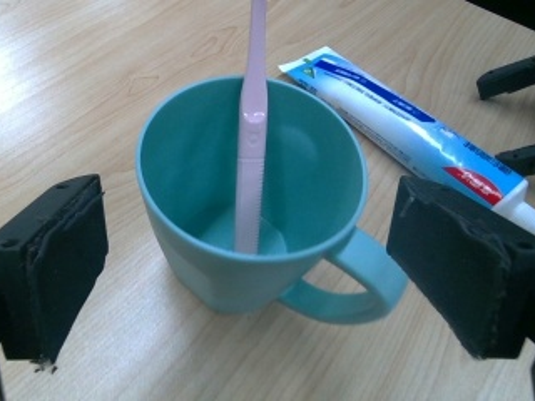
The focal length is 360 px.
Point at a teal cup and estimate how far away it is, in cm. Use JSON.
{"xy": [315, 184], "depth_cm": 18.0}
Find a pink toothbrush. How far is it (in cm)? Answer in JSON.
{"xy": [253, 92], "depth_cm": 15.8}
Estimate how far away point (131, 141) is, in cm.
26.3
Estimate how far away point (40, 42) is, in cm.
31.0
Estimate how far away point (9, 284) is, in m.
0.07
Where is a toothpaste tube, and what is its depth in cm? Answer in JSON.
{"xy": [428, 147], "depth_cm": 24.3}
